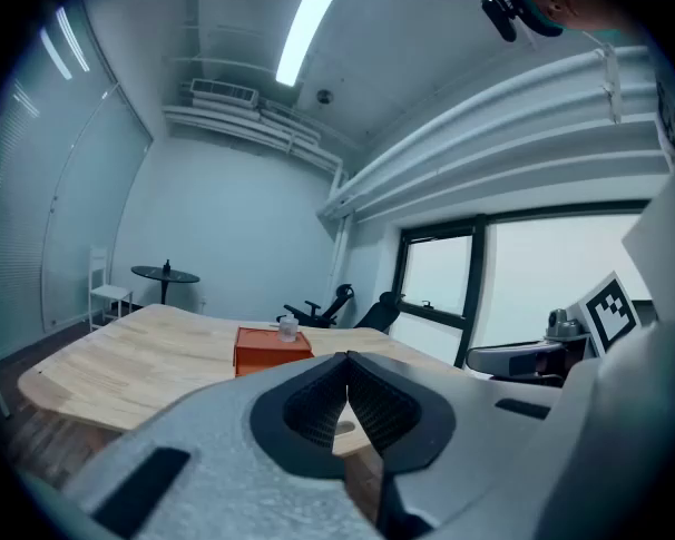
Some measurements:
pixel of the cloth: not found
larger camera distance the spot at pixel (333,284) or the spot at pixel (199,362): the spot at pixel (333,284)
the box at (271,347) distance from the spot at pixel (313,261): 2.1 m
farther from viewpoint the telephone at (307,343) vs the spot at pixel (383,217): telephone not found
